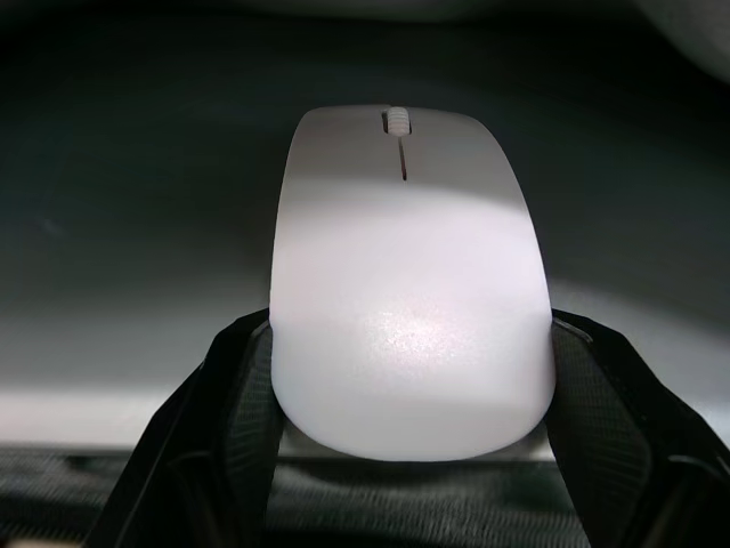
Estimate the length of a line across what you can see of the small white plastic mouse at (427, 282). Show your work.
Real size ≈ 5.3 cm
Endpoints: (272, 286), (544, 279)
Size in the image = √((544 - 272)² + (286 - 279)²) = 272 px
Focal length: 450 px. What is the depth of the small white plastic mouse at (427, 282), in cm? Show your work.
Depth = focal length × real size / size in the image = 450 × 5.3 / 272 = 8.8 cm
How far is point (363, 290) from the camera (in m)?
0.083
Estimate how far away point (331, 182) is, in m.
0.099
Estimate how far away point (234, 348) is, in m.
0.074
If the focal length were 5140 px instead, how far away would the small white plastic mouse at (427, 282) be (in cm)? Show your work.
Depth = focal length × real size / size in the image = 5140 × 5.3 / 272 = 100.2 cm
